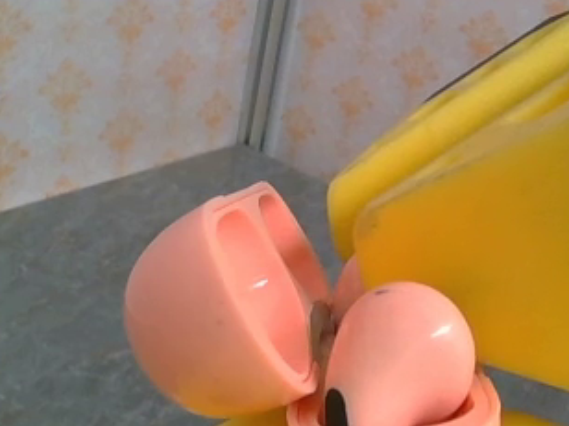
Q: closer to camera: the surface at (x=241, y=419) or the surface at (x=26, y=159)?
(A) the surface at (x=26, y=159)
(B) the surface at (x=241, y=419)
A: B
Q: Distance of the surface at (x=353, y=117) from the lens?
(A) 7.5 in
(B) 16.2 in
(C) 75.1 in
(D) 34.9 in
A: D
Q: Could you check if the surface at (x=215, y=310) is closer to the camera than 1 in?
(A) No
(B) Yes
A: A
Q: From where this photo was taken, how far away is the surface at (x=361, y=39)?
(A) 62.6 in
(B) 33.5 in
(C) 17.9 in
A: B
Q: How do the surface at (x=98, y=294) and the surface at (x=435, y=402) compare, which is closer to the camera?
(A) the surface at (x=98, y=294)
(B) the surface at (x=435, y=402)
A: B
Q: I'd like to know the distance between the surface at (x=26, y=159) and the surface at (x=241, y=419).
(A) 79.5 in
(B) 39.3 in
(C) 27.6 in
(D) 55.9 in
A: C
